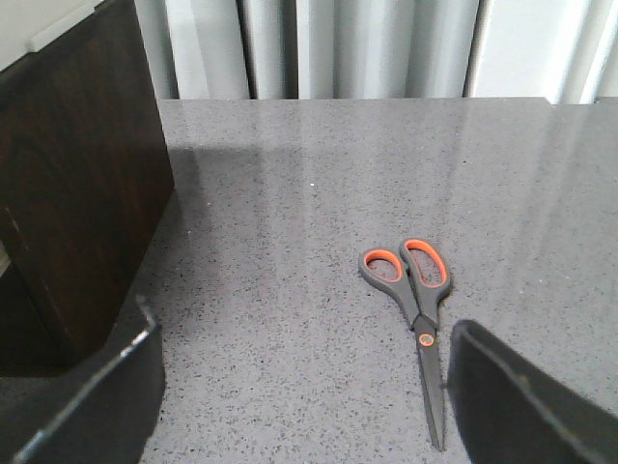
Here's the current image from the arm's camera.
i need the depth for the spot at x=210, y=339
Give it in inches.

14.6 inches.

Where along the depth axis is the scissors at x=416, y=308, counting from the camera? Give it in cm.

38.0 centimeters.

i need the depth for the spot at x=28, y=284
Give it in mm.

283 millimeters.

